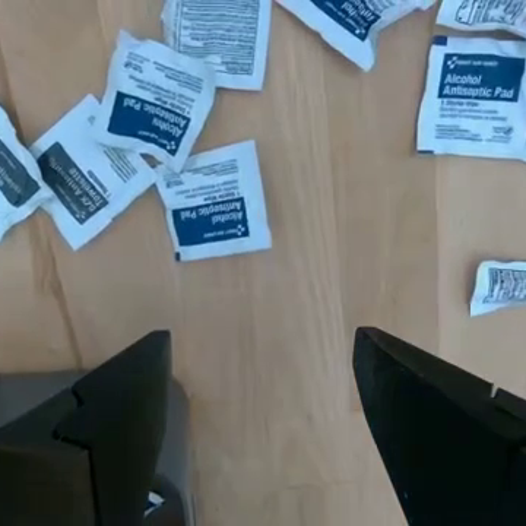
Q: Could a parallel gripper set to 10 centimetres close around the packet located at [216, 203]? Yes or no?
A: Yes.
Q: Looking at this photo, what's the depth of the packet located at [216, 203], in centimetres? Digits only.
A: 22.0
